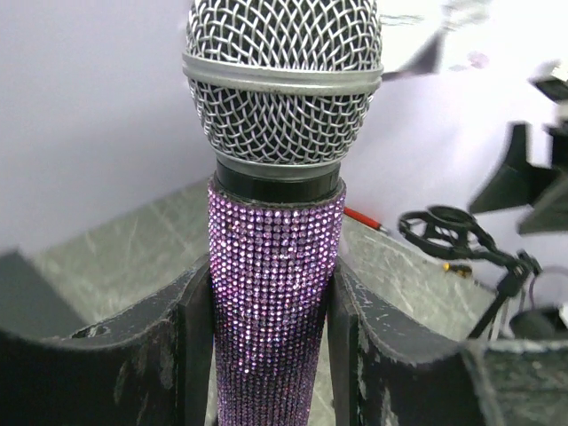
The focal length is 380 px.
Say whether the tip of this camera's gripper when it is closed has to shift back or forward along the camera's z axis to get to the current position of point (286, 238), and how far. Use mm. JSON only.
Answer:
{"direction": "back", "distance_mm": 48}

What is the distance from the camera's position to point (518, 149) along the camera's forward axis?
1.440ft

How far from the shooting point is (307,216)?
10.1 centimetres

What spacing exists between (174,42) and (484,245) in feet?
2.046

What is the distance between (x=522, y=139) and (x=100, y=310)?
61.9 centimetres

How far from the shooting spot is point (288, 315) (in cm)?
8.6

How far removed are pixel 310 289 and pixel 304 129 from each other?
0.158 ft

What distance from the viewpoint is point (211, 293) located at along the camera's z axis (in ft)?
0.385

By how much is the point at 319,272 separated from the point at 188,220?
72.8 centimetres

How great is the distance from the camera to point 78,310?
1.881ft

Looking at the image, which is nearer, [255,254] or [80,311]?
[255,254]

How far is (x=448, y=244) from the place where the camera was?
0.396m

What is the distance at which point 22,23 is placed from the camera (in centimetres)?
50.2

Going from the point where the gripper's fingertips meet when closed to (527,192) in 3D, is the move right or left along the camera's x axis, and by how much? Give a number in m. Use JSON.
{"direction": "right", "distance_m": 0.290}

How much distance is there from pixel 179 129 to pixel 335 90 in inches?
30.87

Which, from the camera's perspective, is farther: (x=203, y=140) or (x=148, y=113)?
(x=203, y=140)

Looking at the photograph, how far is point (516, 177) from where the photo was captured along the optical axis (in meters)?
0.441

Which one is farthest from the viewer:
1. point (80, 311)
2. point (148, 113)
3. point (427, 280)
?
point (427, 280)

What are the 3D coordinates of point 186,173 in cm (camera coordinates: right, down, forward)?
(-22.5, -9.2, 89.6)

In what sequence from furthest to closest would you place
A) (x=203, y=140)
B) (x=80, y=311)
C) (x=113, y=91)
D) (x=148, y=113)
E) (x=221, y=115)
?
(x=203, y=140) > (x=148, y=113) > (x=113, y=91) > (x=80, y=311) > (x=221, y=115)

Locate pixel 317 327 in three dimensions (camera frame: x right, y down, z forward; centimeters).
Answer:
(0.7, 2.3, 7.8)

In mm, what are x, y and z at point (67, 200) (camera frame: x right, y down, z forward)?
(-372, -22, 660)

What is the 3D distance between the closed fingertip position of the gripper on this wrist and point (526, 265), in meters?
0.318

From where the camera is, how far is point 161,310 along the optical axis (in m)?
0.085

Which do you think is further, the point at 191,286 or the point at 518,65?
the point at 518,65

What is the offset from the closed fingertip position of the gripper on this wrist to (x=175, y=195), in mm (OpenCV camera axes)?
(-242, -57, 722)

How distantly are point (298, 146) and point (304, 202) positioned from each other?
0.69 inches
